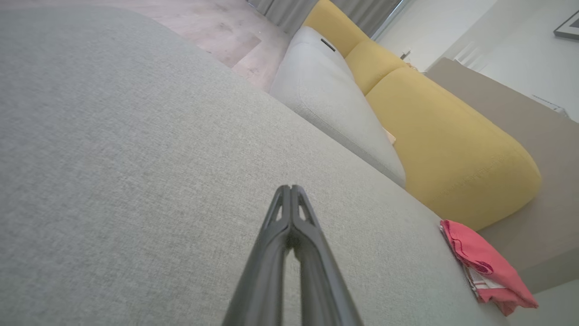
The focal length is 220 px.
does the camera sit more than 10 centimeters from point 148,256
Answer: yes
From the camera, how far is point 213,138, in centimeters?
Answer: Point 213,138 is at a depth of 24.3 centimeters.
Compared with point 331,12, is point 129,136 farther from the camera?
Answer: no
